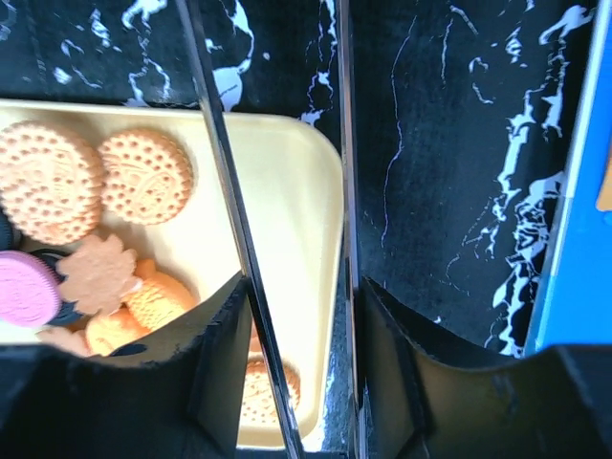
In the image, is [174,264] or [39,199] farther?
[174,264]

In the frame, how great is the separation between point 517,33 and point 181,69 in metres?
0.16

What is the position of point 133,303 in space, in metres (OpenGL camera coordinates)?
(-0.099, -0.039, -0.208)

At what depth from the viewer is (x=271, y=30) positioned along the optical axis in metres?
0.17

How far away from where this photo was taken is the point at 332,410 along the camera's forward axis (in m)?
0.26

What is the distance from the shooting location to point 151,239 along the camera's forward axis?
206mm

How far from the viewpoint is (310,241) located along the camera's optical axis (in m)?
0.21

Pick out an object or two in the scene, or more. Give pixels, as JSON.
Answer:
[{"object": "clear pane", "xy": [286, 143]}]

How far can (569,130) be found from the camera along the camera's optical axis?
185mm

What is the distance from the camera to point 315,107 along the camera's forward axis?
0.18 meters

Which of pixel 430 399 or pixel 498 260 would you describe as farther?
pixel 498 260

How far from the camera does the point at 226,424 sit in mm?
99

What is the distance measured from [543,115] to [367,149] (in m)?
0.09

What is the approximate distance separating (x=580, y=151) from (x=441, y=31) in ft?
0.28

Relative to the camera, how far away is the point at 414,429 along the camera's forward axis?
0.07 meters

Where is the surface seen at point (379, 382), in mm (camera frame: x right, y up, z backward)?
(20, -42, -105)

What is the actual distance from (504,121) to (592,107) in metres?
0.04

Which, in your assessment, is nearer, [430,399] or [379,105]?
[430,399]
